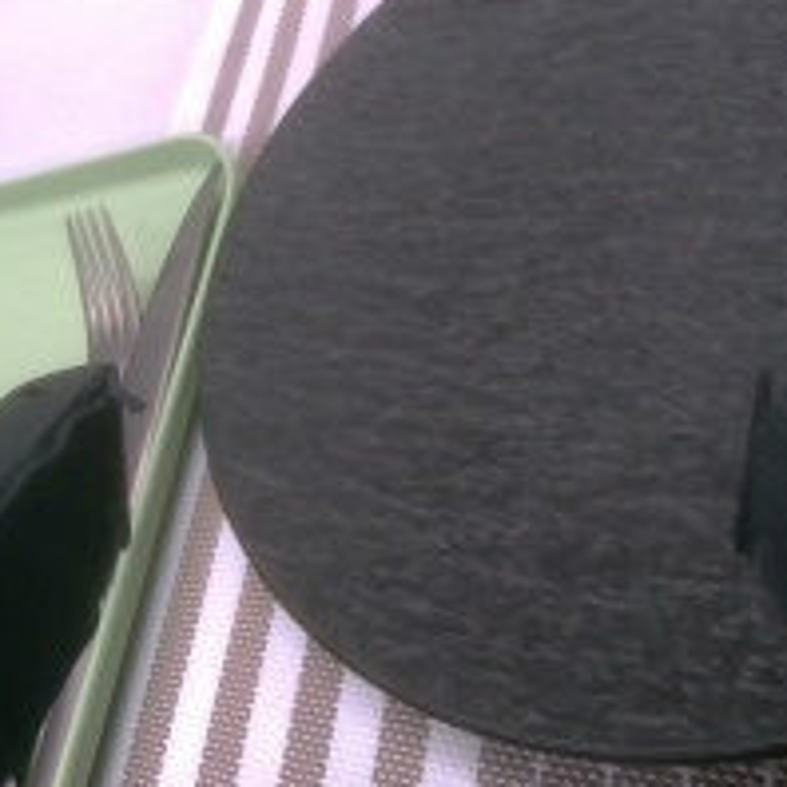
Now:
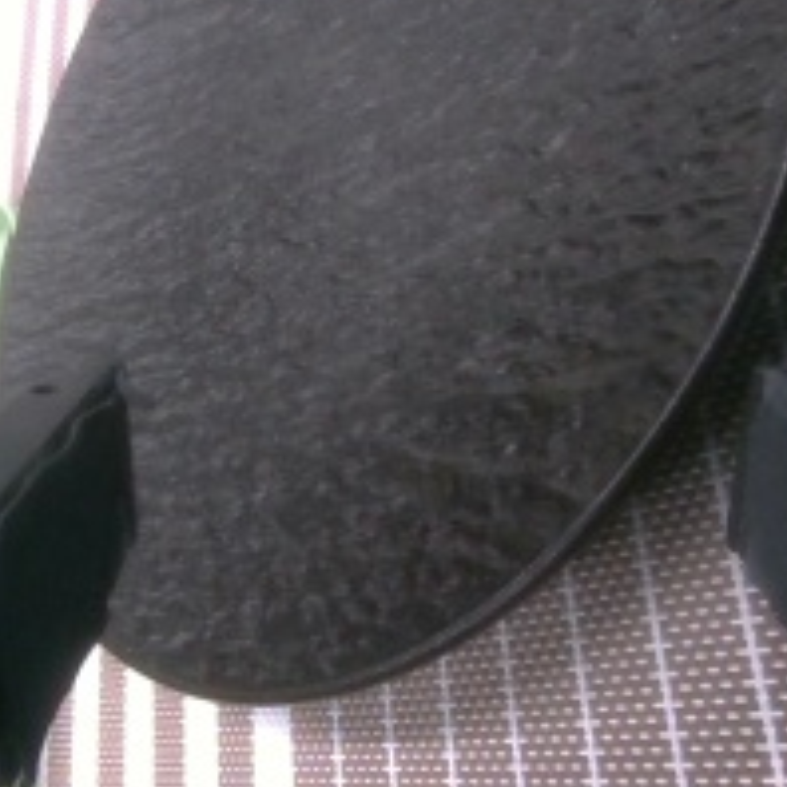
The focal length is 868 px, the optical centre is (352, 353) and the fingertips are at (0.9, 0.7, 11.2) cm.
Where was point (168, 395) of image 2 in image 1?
[405, 397]
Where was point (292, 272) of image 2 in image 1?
[583, 322]
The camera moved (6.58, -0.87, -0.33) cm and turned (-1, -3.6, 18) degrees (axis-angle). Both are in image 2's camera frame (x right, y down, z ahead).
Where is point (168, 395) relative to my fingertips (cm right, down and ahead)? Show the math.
Match in image 1: (405, 397)
Lens distortion: small
Without the rotation = (405, 397) rotated by (1, 3.6, -18) degrees = (468, 355)
Parallax in x = 468 − 168 = 300 px
Pixels from centre = 468 − 352 = 116 px
Depth = (focal length × move right − pixels from centre × move ahead) ÷ parallax = (868 × 6.58 − 116 × (-0.33)) ÷ 300 = (5711.44 − (-38.28)) ÷ 300 = 5749.72 ÷ 300 = 19.2 cm
Right of the camera = (x − centre x) × depth ÷ focal length = (168 − 352) × 19.2 ÷ 868 = -4.1 cm
Down from the camera = (y − centre y) × depth ÷ focal length = (395 − 353) × 19.2 ÷ 868 = 0.9 cm
Offset = (right, down, depth) − fingertips = (-4.1, 0.9, 19.2) − (0.9, 0.7, 11.2) = (-5.0, 0.2, 8.0) cm
Between the fingers? no
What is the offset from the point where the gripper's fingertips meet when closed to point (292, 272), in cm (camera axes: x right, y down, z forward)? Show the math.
Match in image 1: (583, 322)
Lens distortion: small
Without the rotation = (583, 322) rotated by (1, 3.6, -18) degrees = (618, 226)
Parallax in x = 618 − 292 = 326 px
Pixels from centre = 618 − 352 = 266 px
Depth = (focal length × move right − pixels from centre × move ahead) ÷ parallax = (868 × 6.58 − 266 × (-0.33)) ÷ 326 = (5711.44 − (-87.78)) ÷ 326 = 5799.22 ÷ 326 = 17.8 cm
Right of the camera = (x − centre x) × depth ÷ focal length = (292 − 352) × 17.8 ÷ 868 = -1.2 cm
Down from the camera = (y − centre y) × depth ÷ focal length = (272 − 353) × 17.8 ÷ 868 = -1.7 cm
Offset = (right, down, depth) − fingertips = (-1.2, -1.7, 17.8) − (0.9, 0.7, 11.2) = (-2.1, -2.4, 6.6) cm
Between the fingers? no
